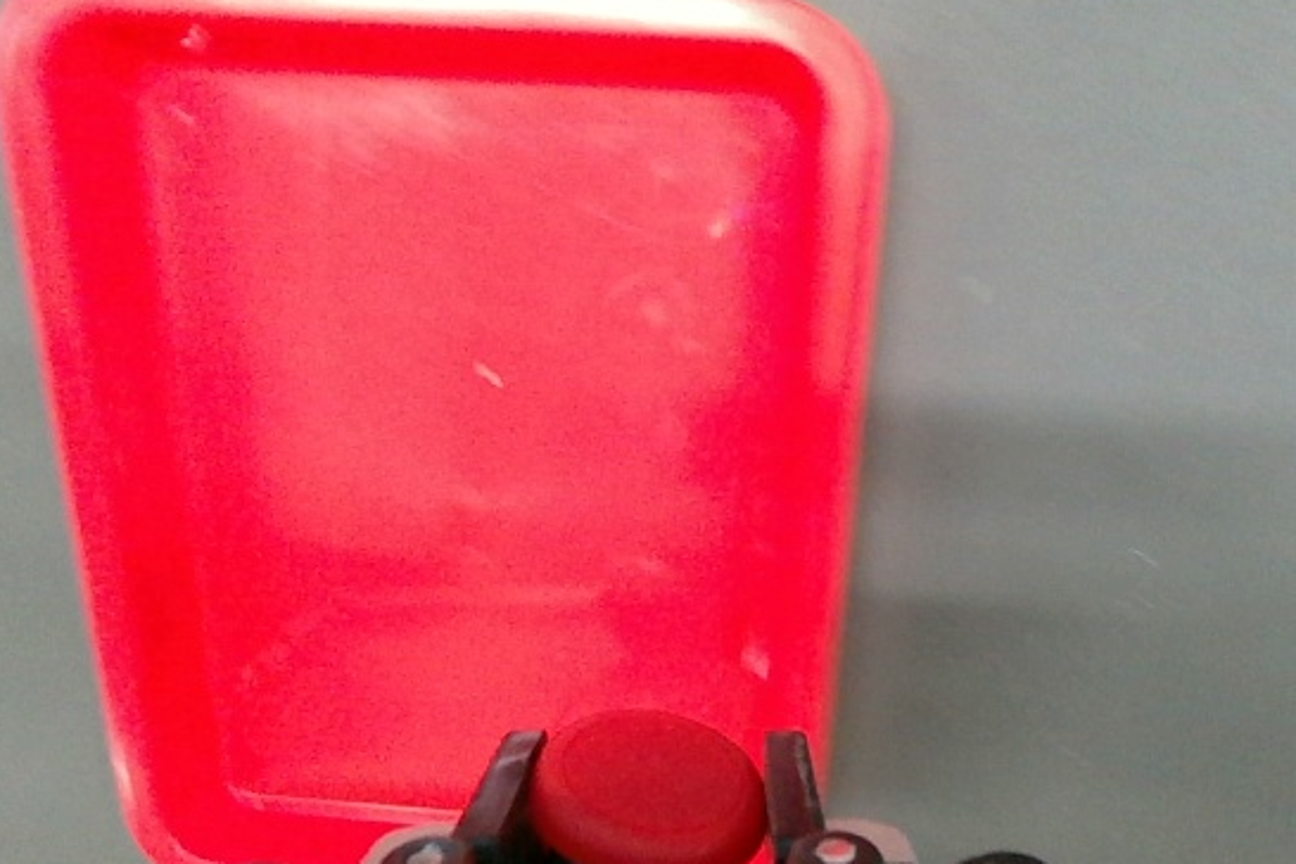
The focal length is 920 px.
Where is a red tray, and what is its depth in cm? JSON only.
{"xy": [452, 297], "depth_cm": 31.5}
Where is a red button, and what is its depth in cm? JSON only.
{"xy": [646, 798], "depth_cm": 14.5}
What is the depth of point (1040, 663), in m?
0.348
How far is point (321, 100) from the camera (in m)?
0.297
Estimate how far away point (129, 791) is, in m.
0.356
